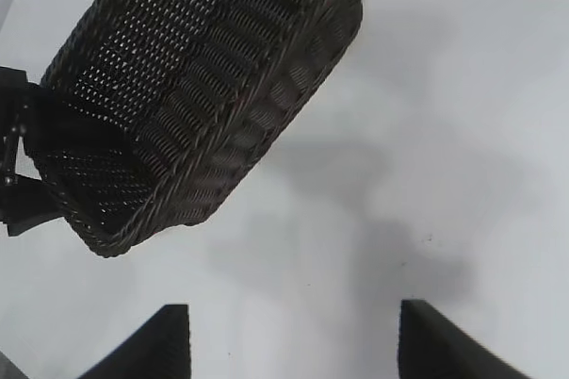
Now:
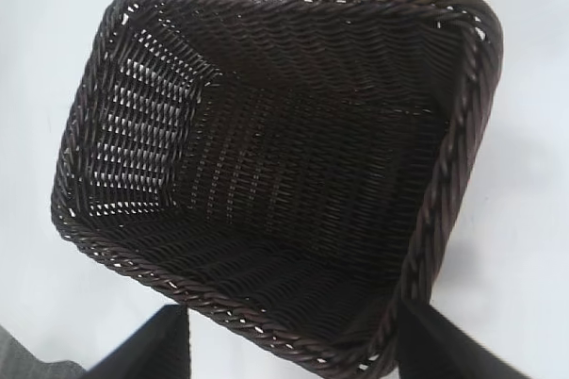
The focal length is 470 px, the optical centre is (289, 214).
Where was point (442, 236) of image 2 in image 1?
moved
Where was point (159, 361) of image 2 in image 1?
on the gripper
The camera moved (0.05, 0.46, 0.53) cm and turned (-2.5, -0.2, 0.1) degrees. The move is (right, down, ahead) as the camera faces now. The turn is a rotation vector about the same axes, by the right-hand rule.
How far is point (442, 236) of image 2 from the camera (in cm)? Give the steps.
Match in image 1: it moved, so can't triangulate
Depth ≈ 21.0 cm
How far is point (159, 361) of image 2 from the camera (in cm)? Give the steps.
Match in image 1: it moves with the camera, so can't triangulate
Depth ≈ 9.4 cm
